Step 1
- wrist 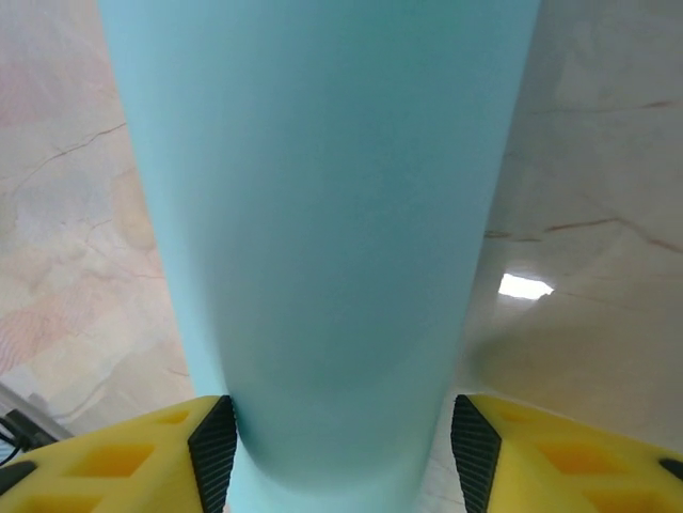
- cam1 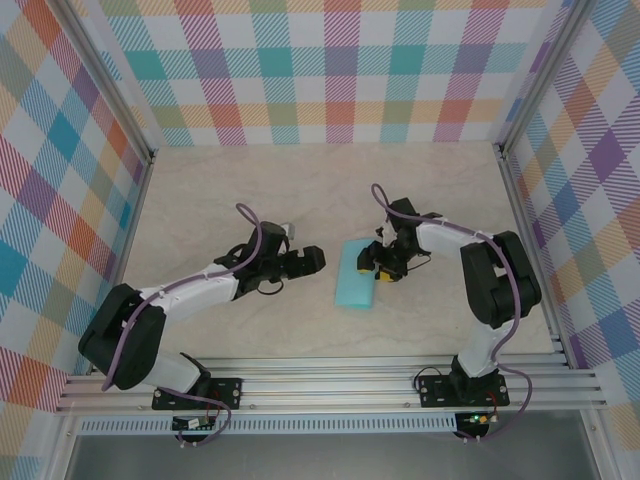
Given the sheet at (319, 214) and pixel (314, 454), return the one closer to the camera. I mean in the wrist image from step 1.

From the camera's viewpoint, the closer of the sheet at (319, 214) and pixel (314, 454) is the sheet at (319, 214).

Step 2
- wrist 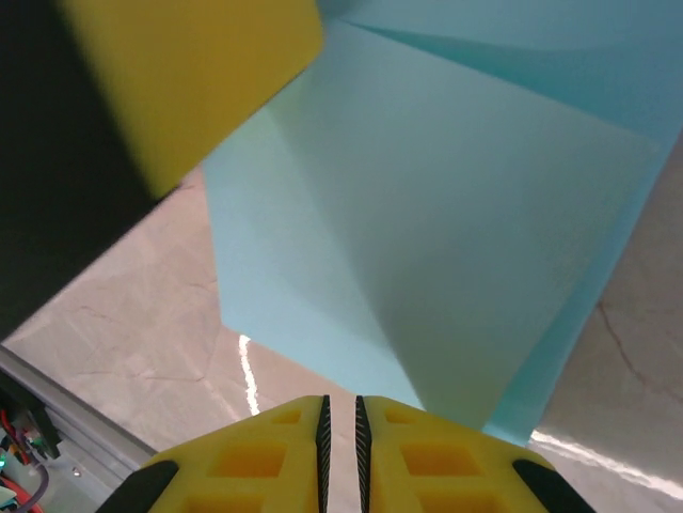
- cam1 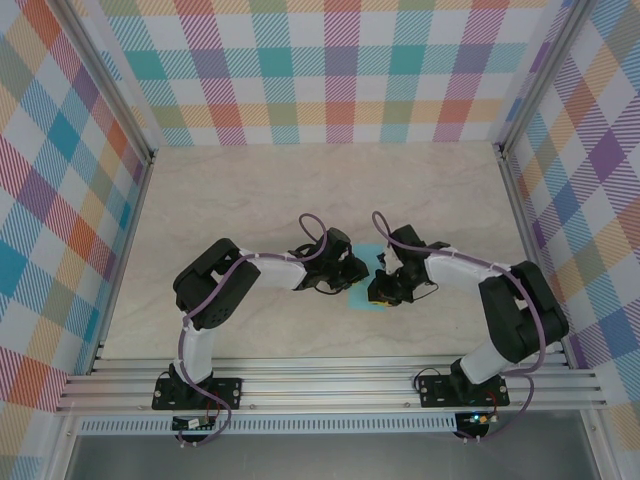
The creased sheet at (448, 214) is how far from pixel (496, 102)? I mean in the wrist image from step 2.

From pixel (496, 102) to the creased sheet at (448, 214) it is 2.1 centimeters.

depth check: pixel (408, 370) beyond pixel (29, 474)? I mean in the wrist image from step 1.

yes

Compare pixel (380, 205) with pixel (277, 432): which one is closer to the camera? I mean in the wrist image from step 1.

Of pixel (380, 205) and pixel (277, 432), the lower depth value goes to pixel (380, 205).

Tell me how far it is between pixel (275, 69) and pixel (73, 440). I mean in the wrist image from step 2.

In the real scene, pixel (275, 69) and pixel (73, 440) are separated by 39.8 centimeters, point to point.

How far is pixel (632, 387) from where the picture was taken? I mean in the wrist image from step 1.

The range from the camera to pixel (632, 387) is 7.7 centimeters.

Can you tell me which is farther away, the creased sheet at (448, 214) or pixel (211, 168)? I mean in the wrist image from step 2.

Of the creased sheet at (448, 214) and pixel (211, 168), the one sitting further away is pixel (211, 168).

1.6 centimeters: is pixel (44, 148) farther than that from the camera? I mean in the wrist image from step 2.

yes

